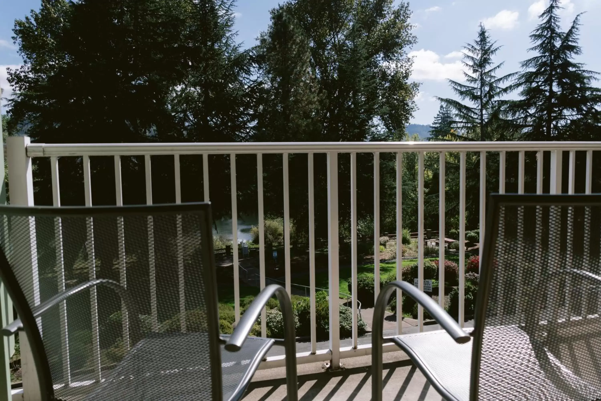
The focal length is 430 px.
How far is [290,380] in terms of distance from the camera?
126 centimetres

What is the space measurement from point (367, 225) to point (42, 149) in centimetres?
1923

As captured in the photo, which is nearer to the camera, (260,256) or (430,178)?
(260,256)

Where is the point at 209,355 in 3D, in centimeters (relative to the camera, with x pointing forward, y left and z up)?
(94, 20, -34)

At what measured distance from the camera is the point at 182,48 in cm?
1594

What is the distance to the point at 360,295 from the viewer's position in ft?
47.0

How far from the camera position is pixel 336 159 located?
212 cm

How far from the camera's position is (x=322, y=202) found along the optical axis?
17.2m

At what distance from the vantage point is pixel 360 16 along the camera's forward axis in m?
20.7

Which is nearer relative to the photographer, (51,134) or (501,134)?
(51,134)

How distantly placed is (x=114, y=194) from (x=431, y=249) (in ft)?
51.8

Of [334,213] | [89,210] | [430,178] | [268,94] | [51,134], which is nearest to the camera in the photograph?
[89,210]

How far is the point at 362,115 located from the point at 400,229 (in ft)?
55.7

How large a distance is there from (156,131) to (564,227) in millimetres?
15501

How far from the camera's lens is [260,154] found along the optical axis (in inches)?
81.4

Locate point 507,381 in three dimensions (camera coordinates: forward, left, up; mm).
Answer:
(972, -466, -407)

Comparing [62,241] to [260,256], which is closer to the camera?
[62,241]

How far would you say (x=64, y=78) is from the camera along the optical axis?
14.3 metres

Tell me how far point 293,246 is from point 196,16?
1046cm

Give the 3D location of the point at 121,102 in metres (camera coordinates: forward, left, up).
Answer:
(14.37, 5.93, 3.24)

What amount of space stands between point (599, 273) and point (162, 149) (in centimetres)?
159

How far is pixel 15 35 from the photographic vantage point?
1681cm

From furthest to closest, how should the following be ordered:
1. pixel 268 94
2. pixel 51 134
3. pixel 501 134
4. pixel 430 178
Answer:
pixel 430 178 > pixel 501 134 > pixel 268 94 > pixel 51 134
